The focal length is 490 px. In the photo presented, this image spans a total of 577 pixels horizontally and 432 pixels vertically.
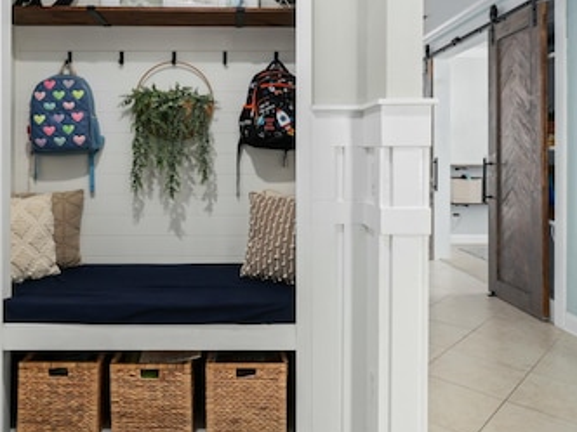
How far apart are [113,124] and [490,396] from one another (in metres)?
2.36

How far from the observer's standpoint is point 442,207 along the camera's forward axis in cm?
615

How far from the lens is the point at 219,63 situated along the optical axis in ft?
7.92

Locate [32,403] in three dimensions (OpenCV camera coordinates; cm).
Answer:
(-100, 72, 190)

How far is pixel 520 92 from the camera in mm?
3948

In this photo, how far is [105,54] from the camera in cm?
236

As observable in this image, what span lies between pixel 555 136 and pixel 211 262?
8.98 feet

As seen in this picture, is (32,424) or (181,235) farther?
(181,235)

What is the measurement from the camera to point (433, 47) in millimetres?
5719

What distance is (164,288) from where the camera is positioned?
6.73 ft

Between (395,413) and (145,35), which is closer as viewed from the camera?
(395,413)

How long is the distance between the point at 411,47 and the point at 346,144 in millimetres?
431

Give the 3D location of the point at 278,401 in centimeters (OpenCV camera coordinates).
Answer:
(-5, 72, 199)

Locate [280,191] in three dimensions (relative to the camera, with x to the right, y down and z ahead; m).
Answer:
(-0.05, -0.13, 2.49)

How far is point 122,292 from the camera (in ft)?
6.56

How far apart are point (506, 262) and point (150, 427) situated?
337 cm

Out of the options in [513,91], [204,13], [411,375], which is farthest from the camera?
[513,91]

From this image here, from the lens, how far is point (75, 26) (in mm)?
2315

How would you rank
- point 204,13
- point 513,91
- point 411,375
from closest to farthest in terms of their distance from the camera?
1. point 411,375
2. point 204,13
3. point 513,91

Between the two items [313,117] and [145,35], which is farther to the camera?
[145,35]

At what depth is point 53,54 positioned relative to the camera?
232 cm

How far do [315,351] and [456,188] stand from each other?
5.73 m

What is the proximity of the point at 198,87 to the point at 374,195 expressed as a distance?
1.17 meters
